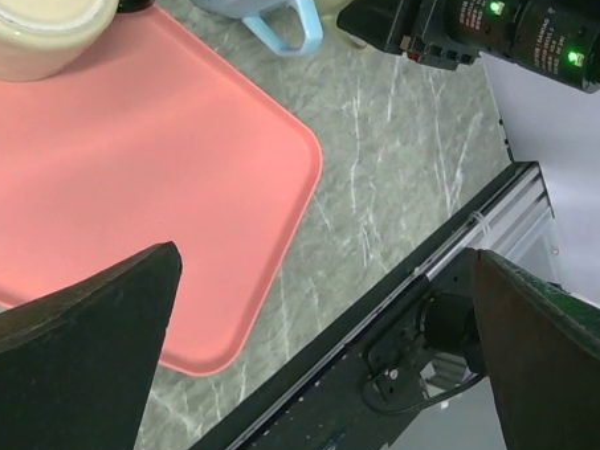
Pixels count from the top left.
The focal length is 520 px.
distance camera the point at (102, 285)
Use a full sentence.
In camera coordinates, the point at (102, 285) has a depth of 113 mm.
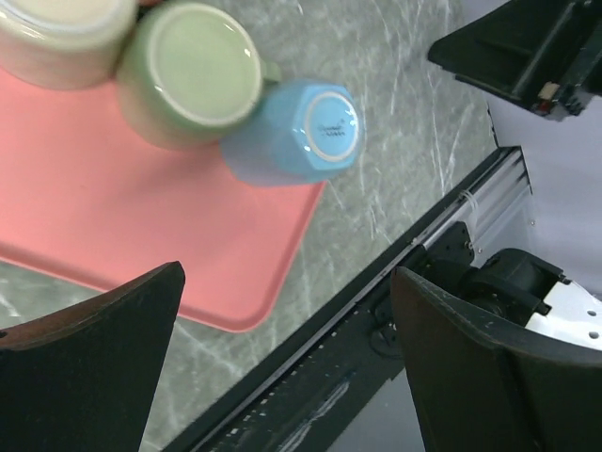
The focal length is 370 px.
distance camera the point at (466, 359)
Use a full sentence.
In camera coordinates, the point at (466, 359) has a depth of 81 mm.
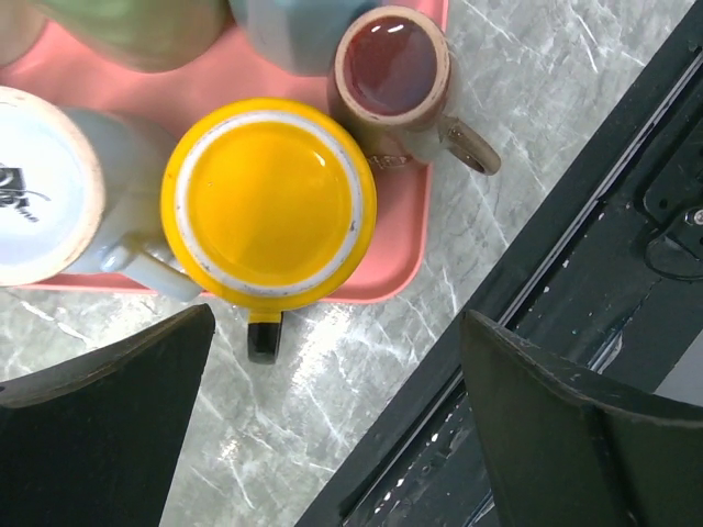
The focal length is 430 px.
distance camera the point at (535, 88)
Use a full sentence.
In camera coordinates, the point at (535, 88) has a depth of 258 mm.
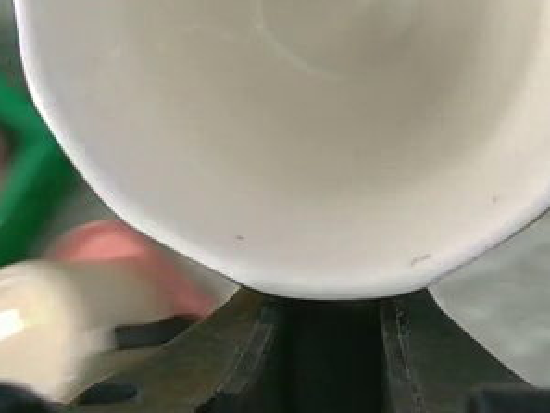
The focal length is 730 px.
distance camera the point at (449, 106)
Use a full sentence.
In camera coordinates, the point at (449, 106) has a depth of 113 mm.
